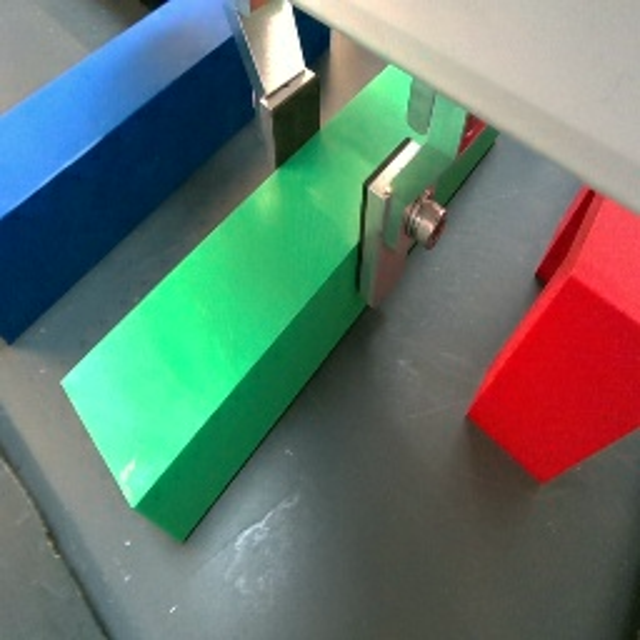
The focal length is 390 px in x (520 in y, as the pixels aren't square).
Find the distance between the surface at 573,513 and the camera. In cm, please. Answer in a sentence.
It's roughly 13.1 centimeters from the lens.
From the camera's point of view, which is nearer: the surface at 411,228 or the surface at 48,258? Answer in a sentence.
It looks like the surface at 411,228 is nearer.
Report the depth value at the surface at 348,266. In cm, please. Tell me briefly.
Maybe 14.4 centimeters.
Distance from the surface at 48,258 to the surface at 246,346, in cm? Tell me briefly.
Close to 8.7 centimeters.
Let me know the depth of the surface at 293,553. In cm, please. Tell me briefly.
Depth: 12.6 centimeters.
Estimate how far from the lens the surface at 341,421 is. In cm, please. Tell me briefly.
About 14.3 centimeters.
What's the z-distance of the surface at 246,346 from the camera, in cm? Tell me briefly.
Looks like 12.4 centimeters.
